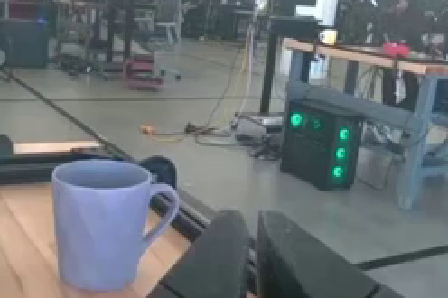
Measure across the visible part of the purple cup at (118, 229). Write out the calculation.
True size ~ 12.0 cm
Endpoints: (112, 159), (123, 287)
Apparent size = sqrt((123 - 112)**2 + (287 - 159)**2) = 128 px
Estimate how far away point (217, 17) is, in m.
5.554
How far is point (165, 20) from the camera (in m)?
5.551
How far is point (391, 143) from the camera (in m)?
3.736
